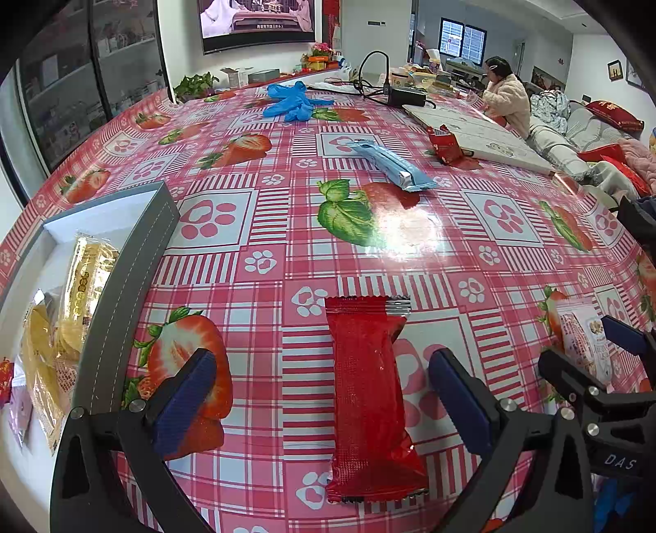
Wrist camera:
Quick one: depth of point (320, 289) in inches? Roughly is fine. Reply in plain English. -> 5 inches, roughly.
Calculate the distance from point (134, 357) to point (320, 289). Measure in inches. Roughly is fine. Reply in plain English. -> About 4 inches.
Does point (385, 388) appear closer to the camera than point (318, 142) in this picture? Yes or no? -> yes
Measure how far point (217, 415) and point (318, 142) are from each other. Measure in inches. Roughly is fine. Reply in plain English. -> 10 inches
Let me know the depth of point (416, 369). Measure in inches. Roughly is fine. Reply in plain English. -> 4 inches.
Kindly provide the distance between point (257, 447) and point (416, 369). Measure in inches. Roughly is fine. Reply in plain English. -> Somewhere around 3 inches.
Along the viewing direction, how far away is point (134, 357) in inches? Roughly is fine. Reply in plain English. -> Its depth is about 4 inches.
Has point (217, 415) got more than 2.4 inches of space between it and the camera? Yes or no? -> yes
